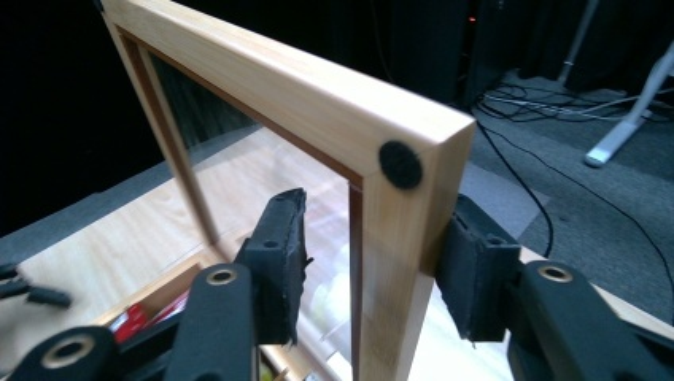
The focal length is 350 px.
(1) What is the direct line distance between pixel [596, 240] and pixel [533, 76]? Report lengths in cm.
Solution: 110.7 cm
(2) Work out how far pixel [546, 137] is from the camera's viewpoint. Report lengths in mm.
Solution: 1518 mm
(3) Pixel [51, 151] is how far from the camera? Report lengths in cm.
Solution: 114.3 cm
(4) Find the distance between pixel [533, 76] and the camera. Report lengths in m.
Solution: 1.876 m
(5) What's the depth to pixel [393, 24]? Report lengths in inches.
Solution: 54.9 in
